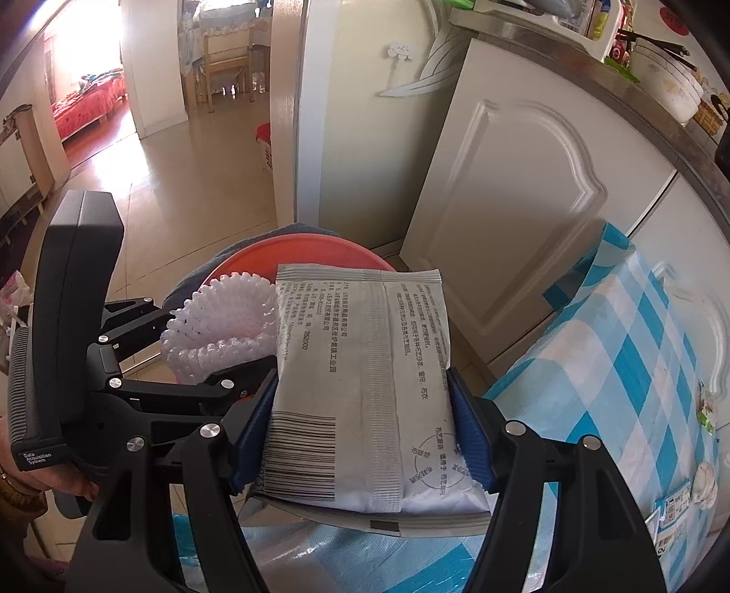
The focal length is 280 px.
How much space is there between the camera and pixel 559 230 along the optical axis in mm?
376

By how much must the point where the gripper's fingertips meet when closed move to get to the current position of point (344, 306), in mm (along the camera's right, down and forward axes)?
(-12, -34, 10)

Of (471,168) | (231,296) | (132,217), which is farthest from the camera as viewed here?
(132,217)

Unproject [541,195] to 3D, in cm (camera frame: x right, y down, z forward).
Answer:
(29.0, -17.8, 37.7)

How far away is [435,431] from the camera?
0.099 meters

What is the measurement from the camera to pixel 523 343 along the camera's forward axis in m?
0.539

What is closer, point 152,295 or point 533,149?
point 533,149

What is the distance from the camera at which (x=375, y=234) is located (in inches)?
32.83

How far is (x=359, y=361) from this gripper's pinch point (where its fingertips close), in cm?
1.7

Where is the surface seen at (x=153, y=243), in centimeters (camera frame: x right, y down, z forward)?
(-85.3, -23.4, 86.5)

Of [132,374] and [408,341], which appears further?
[132,374]

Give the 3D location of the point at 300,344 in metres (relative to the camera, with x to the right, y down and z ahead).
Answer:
(-0.029, 0.018, 0.120)

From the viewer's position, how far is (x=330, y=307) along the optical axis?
13.9cm

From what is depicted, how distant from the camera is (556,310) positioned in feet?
1.394

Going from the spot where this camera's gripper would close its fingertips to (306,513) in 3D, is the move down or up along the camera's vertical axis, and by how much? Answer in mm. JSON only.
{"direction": "down", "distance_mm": 37}

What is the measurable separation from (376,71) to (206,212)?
90.6 cm

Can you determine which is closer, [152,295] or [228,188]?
[152,295]

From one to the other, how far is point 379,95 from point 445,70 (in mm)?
166

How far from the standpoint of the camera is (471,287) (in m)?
0.619

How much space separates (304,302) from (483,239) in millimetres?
493

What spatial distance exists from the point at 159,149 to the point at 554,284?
2.151 m

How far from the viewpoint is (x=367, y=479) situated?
84 millimetres

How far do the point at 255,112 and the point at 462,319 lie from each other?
2.005 m

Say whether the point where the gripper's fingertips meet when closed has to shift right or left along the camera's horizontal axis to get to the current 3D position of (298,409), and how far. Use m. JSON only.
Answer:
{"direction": "left", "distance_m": 0.027}

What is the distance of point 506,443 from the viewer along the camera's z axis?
0.224 feet

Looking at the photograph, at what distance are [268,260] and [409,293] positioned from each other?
0.173 metres

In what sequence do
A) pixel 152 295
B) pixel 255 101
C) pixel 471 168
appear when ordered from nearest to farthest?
pixel 471 168 < pixel 152 295 < pixel 255 101
